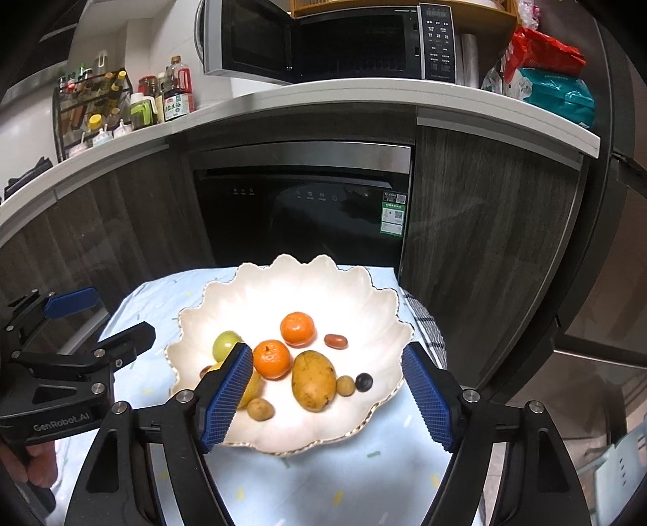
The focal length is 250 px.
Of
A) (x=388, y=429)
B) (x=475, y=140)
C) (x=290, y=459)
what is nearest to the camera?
(x=290, y=459)

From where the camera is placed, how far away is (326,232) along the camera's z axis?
1.757 ft

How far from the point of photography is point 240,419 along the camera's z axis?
229mm

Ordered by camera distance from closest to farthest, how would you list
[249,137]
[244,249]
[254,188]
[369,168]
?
[369,168] → [249,137] → [254,188] → [244,249]

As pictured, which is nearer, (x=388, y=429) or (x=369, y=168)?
(x=388, y=429)

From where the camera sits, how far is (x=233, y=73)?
30.5 cm

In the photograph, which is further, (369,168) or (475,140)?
(369,168)

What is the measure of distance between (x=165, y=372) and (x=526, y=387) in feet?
2.223

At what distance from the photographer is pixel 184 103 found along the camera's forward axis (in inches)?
20.90

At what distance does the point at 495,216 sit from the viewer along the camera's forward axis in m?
0.357

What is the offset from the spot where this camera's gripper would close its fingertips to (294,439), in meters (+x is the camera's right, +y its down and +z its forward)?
(-0.032, 0.117, 0.073)

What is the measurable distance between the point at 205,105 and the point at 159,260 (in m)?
0.532

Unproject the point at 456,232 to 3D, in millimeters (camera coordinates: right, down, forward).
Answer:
(238, -84, 411)

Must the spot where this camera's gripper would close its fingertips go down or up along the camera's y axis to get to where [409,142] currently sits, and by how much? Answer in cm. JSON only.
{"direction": "up", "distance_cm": 26.3}

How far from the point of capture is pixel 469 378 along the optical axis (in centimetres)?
60.7

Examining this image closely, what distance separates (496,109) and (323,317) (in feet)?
1.331

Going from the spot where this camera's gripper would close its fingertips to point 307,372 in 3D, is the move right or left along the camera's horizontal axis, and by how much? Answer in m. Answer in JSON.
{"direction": "left", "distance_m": 0.022}

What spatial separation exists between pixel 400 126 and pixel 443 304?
14.76 inches

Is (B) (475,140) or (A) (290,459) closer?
(A) (290,459)

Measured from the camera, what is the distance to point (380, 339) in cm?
29.0

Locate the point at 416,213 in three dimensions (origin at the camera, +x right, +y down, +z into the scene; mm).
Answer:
(163, -118, 427)

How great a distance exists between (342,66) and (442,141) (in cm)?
39.2

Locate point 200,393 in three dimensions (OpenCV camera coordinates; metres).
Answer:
(-0.047, 0.042, 0.076)

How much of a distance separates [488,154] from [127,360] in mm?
490

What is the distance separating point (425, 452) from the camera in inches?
7.71

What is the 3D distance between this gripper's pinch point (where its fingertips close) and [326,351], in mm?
191

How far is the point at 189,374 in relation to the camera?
9.45 inches
